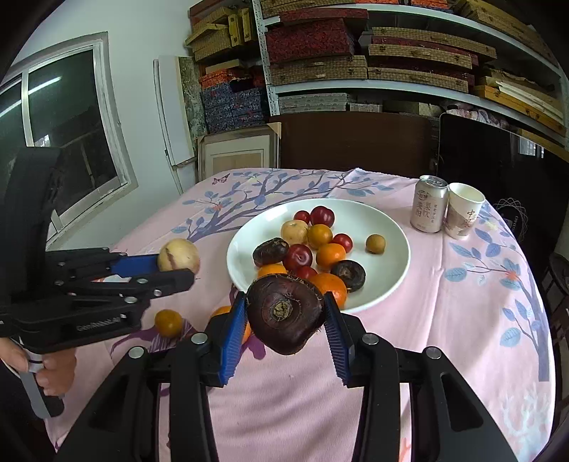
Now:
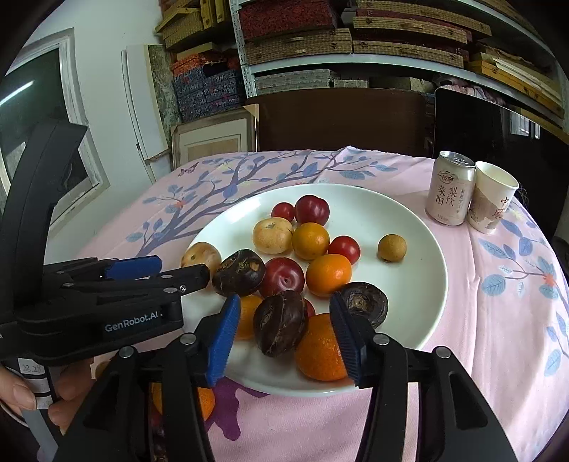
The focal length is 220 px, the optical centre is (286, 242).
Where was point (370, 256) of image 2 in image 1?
[360, 248]
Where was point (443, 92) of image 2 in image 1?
[448, 117]
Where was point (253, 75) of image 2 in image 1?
[277, 95]
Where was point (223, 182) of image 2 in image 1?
[253, 193]
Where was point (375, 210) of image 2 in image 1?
[367, 218]
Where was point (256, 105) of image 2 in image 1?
[279, 123]
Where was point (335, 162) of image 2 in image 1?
[344, 181]
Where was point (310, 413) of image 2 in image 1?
[313, 340]
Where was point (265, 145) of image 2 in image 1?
[285, 161]
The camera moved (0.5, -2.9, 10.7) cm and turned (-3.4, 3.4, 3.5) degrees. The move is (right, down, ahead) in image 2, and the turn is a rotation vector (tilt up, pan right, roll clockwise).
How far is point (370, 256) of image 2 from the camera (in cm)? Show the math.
Same point in image 1: (360, 248)
Lens distortion: small
With the camera's turn undone = (360, 248) rotated by (3.4, -3.4, -3.5) degrees = (346, 231)
Parallax in y = 231 - 256 = -25 px
Pixels from centre = 231 - 242 = -11 px
Depth = (focal length × move down - pixels from centre × move ahead) / parallax = (220 × (-2.9) - (-11) × 10.7) / (-25) = (-638 - (-117.7)) / (-25) = -520.3 / (-25) = 20.8 cm
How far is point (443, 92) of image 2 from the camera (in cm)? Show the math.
Same point in image 1: (448, 117)
Lens distortion: too large to triangulate
Depth by eye ≈ 55.3 cm
